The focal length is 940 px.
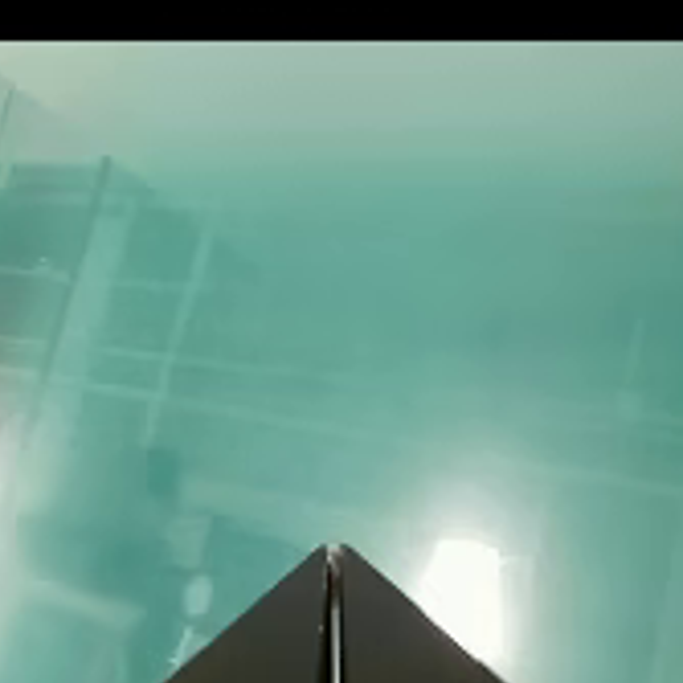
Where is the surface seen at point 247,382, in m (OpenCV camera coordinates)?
(-0.059, 0.026, 0.590)

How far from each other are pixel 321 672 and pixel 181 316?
51.6 centimetres

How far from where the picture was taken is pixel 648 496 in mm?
472

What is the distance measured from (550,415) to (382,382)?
9.9cm

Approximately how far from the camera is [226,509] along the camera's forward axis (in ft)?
1.849

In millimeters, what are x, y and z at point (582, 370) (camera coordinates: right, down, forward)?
(127, 16, 507)

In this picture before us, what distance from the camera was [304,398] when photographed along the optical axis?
56.9 centimetres

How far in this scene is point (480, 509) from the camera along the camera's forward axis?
1.643ft

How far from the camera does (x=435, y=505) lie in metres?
0.511

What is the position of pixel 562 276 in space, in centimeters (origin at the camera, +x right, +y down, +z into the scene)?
(12.1, -3.5, 53.0)

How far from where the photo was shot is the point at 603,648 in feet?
1.503

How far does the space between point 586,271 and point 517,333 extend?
0.160 feet

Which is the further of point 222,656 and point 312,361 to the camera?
point 312,361

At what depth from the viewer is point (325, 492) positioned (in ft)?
1.773

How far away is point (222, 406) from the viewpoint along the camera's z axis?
1.941 feet

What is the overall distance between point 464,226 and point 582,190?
6.8cm

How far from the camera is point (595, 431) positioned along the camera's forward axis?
49.3 centimetres

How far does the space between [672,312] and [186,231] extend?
12.76 inches

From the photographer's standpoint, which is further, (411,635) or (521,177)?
(521,177)

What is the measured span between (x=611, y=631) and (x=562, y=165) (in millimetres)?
259
